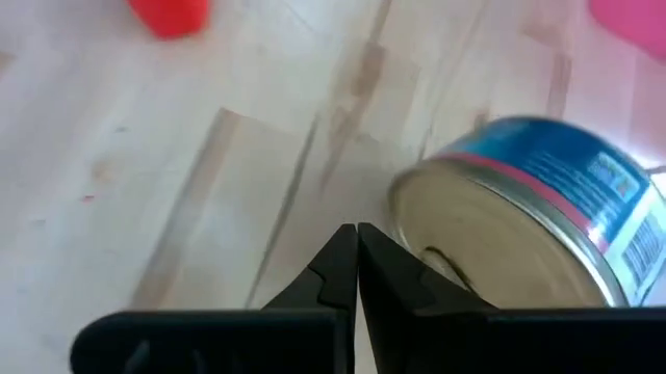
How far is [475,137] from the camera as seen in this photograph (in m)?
0.115

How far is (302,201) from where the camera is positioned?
0.513 ft

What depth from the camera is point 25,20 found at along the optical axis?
0.490ft

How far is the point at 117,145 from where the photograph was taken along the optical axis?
0.146 m

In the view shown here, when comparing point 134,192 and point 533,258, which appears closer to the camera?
point 533,258

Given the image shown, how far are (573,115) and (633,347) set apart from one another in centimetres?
20.3

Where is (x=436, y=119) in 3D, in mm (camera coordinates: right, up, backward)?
(55, 34, -178)

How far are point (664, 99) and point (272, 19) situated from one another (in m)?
0.244

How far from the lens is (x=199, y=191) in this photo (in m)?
0.149

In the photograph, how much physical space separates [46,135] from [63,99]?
17 millimetres

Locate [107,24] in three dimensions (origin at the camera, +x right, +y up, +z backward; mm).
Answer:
(-104, 74, -156)

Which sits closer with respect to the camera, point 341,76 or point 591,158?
point 591,158

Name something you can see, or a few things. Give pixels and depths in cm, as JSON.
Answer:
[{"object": "can", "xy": [526, 212], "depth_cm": 8.7}]

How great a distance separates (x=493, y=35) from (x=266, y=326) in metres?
0.216

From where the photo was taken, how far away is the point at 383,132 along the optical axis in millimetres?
171

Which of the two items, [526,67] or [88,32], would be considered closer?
[88,32]

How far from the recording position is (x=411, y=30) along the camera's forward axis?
0.186 meters

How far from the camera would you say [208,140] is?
154 mm
